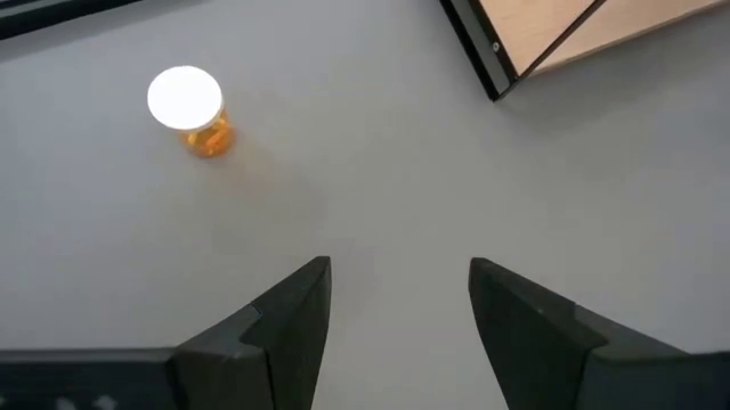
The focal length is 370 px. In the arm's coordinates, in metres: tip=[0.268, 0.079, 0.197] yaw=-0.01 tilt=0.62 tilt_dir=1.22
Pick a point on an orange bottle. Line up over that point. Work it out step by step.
Orange bottle: pixel (189, 111)
Spot straight below the gripper: (325, 287)
Offset right in the image ≈ -0.098 m
Offset up in the image ≈ 0.110 m
Image right, in the arm's axes = (cos(yaw), sin(yaw)) = (cos(-0.01), sin(-0.01)) = (1.000, -0.010)
Image up, in the arm's axes = (-sin(yaw), cos(yaw)) = (0.010, 1.000)
Move = offset right * image right + offset up * image up = -0.098 * (1.000, -0.010) + 0.110 * (0.010, 1.000) = (-0.097, 0.111) m
New position = tip + move = (0.268, 0.079) + (-0.097, 0.111) = (0.171, 0.190) m
Distance to move = sqrt((-0.097)^2 + 0.111^2) = 0.147 m
Already lined up (within 0.02 m)? 0.147 >= 0.02, so no
